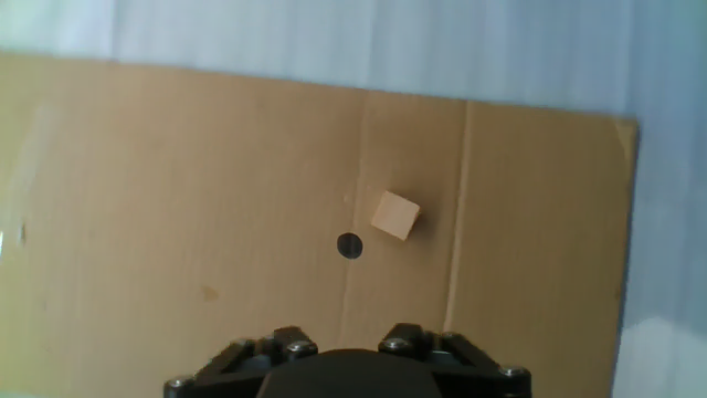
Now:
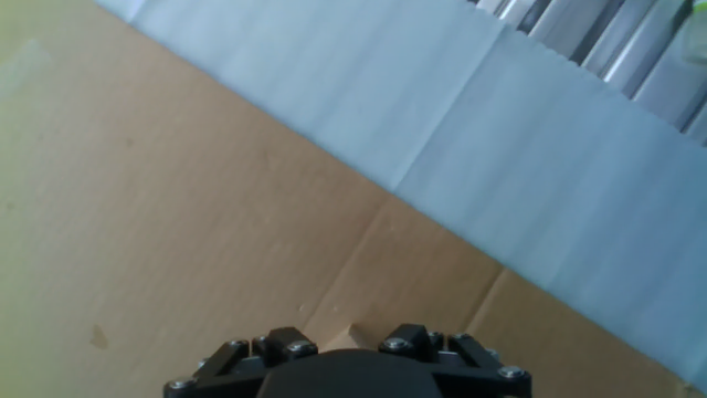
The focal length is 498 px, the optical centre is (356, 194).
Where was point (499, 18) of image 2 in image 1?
out of view
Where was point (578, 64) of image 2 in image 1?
out of view
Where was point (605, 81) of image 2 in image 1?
out of view
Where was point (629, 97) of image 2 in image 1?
out of view
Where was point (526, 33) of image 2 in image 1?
out of view
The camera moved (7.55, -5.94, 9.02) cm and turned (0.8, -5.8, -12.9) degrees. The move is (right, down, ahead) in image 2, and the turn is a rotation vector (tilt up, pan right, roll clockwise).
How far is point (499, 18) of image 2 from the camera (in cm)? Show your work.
Same point in image 1: out of view, so can't triangulate
Estimated depth ≈ 33.1 cm
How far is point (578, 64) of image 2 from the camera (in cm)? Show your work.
Same point in image 1: out of view, so can't triangulate
Estimated depth ≈ 32.7 cm
